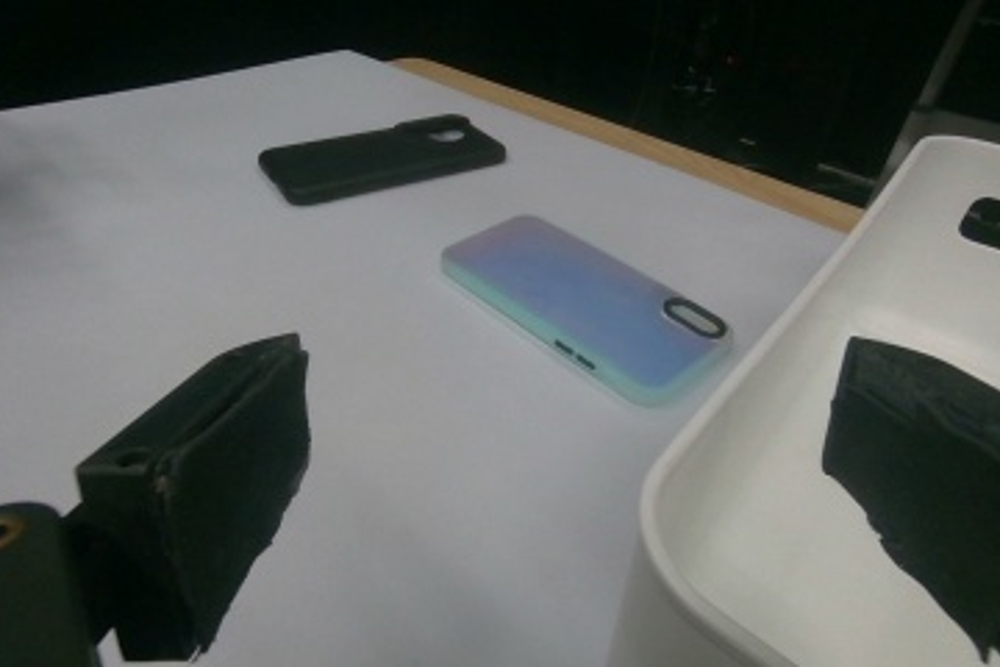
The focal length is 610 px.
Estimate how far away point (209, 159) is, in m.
0.424
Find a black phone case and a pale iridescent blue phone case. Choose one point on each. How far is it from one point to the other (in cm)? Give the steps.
Black phone case: pixel (379, 157), depth ≈ 41.8 cm
Pale iridescent blue phone case: pixel (584, 304), depth ≈ 30.0 cm
Difference across the image ≈ 16.6 cm
Depth difference = 41.8 − 30.0 = 11.8 cm
Total distance = √(difference across the image² + depth difference²) = √(16.6² + 11.8²) = 20.4 cm
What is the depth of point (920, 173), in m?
0.262
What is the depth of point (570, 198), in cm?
40.7
